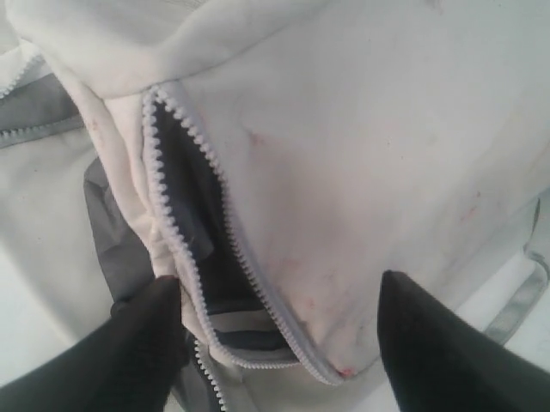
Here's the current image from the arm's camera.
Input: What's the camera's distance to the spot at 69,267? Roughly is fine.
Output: It's about 24 centimetres away.
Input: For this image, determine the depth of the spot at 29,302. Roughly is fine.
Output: It's 23 centimetres away.
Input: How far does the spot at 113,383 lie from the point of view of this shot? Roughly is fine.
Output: Looks like 7 centimetres.
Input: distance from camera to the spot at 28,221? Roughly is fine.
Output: That's 23 centimetres.
